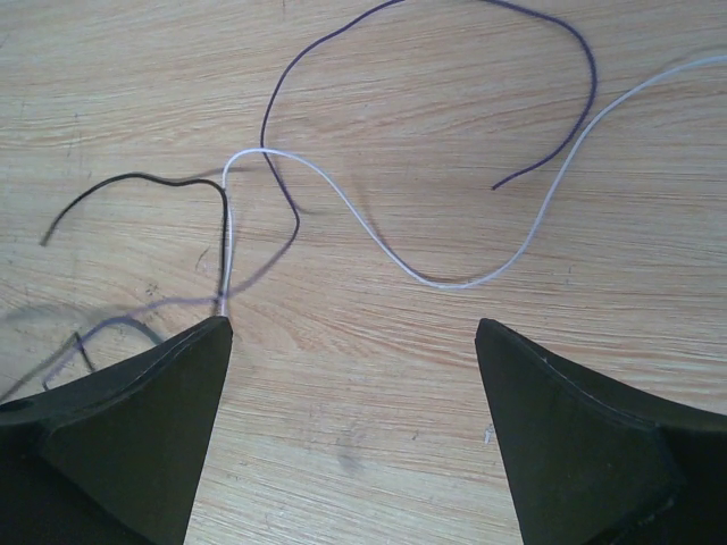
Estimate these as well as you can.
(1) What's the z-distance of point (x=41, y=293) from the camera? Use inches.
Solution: 12.4 inches.
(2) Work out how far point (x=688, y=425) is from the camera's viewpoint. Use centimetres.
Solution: 6.4 centimetres.
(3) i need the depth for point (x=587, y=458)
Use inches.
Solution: 3.1 inches.
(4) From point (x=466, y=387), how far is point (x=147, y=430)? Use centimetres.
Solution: 16.2 centimetres.
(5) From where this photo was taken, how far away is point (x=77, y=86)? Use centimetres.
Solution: 32.4 centimetres.
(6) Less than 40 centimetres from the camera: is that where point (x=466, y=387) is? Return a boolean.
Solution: True
